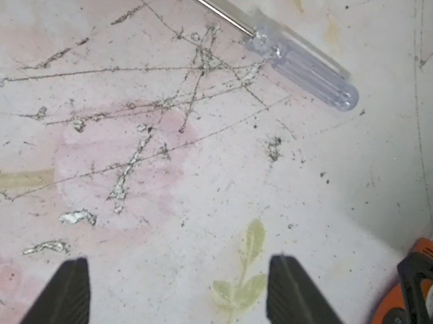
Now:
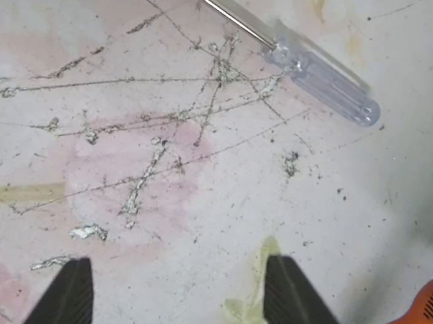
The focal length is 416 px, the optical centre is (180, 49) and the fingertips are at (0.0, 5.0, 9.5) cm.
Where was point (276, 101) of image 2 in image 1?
[258, 88]
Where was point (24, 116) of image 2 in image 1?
[13, 106]
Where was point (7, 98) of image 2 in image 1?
out of view
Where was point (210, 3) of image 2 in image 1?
out of view
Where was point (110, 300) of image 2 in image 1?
[101, 283]
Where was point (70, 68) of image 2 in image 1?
[56, 59]
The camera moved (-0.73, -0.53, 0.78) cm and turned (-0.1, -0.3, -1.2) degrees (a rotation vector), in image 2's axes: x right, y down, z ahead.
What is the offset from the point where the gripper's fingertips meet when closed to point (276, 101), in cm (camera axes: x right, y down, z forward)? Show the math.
Match in image 1: (258, 88)
Lens distortion: small
With the camera's turn undone = (258, 88) rotated by (0.1, 0.3, 1.2) degrees = (259, 89)
Parallax in x = 259 − 276 = -17 px
Pixels from centre = 259 − 180 = 79 px
Depth = (focal length × move right − pixels from centre × move ahead) / parallax = (416 × (-0.73) − 79 × 0.78) / (-17) = (-303.68 − 61.62) / (-17) = -365.3 / (-17) = 21.5 cm
Right of the camera ≈ 5.0 cm
Down from the camera ≈ 2.5 cm
Offset = (right, down, depth) − fingertips = (5.0, 2.5, 21.5) − (0.0, 5.0, 9.5) = (5.0, -2.5, 12.0) cm
Between the fingers? no
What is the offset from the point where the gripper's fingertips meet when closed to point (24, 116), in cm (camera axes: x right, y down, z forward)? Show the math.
Match in image 1: (13, 106)
Lens distortion: small
With the camera's turn undone = (13, 106) rotated by (0.1, 0.3, 1.2) degrees = (14, 102)
Parallax in y = 102 − 116 = -14 px
Pixels from centre = 102 − 49 = 53 px
Depth = (focal length × move down − pixels from centre × move ahead) / parallax = (416 × (-0.53) − 53 × 0.78) / (-14) = (-220.48 − 41.34) / (-14) = -261.82 / (-14) = 18.7 cm
Right of the camera ≈ -7.0 cm
Down from the camera ≈ 2.8 cm
Offset = (right, down, depth) − fingertips = (-7.0, 2.8, 18.7) − (0.0, 5.0, 9.5) = (-7.0, -2.2, 9.2) cm
Between the fingers? no
